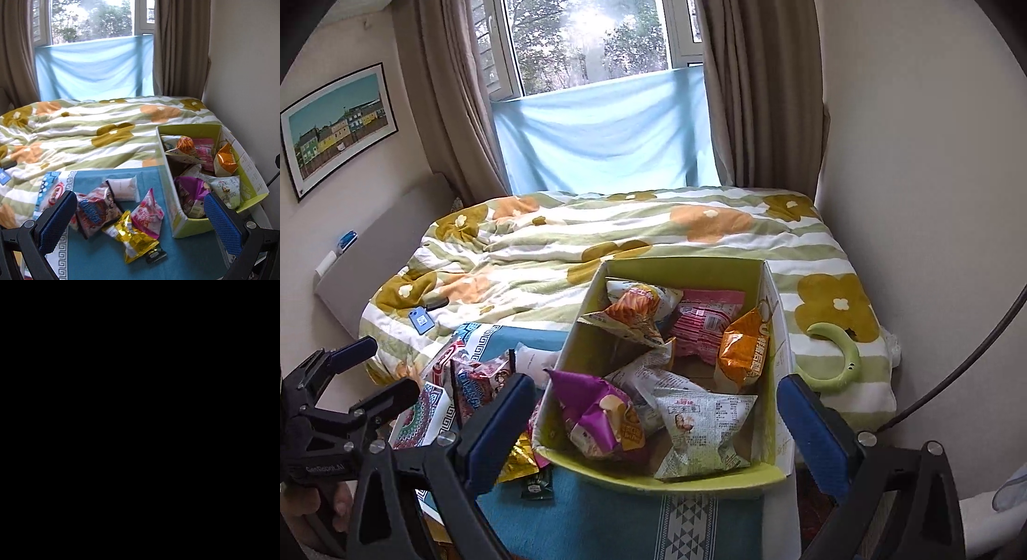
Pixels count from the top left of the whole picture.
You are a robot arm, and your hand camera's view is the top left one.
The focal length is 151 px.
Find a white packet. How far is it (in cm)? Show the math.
Pixel: (122, 189)
Endpoints: (121, 178), (123, 201)
Span in the image = √((123 − 121)² + (201 − 178)²) = 23 px
Real span ≈ 6.3 cm
Depth = focal length × real span ÷ span in the image = 151 × 6.3 ÷ 23 = 41.4 cm
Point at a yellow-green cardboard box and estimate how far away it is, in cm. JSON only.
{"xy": [190, 227], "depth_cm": 25.4}
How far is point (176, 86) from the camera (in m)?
1.407
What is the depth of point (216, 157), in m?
0.418
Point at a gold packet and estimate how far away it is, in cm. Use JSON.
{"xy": [133, 238], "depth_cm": 27.6}
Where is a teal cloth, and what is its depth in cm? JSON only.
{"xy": [116, 273], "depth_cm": 24.5}
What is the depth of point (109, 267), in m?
0.256
